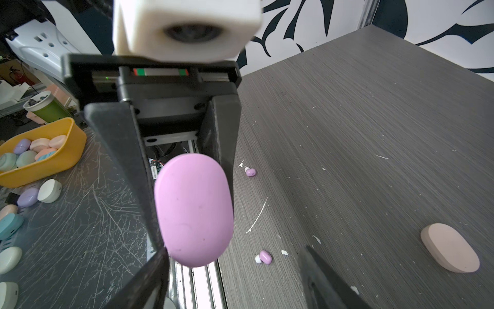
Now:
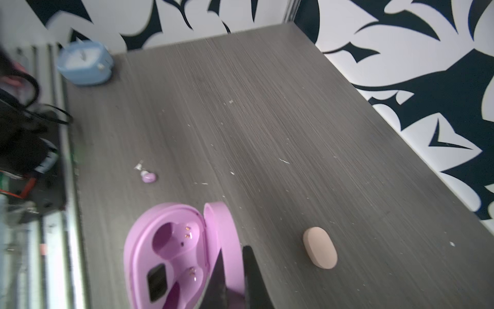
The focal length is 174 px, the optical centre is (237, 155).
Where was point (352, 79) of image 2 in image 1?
[466, 64]
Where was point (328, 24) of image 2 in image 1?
[420, 13]
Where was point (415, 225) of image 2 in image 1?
out of view
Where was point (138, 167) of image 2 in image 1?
[241, 165]
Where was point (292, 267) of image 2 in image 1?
[409, 266]
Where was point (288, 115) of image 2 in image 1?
[379, 112]
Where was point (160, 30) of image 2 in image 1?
[246, 63]
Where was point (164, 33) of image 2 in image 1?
[248, 65]
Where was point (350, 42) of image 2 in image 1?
[456, 24]
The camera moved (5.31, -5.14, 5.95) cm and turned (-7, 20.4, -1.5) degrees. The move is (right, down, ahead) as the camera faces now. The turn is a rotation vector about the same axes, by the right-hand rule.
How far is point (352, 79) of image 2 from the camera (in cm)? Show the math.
Same point in image 1: (466, 64)
Lens distortion: small, but non-square pixels can throw off triangulation
Depth ≈ 54.5 cm
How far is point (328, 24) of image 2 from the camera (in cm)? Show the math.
Same point in image 1: (420, 13)
Lens distortion: small, but non-square pixels can throw off triangulation
Depth ≈ 55.9 cm
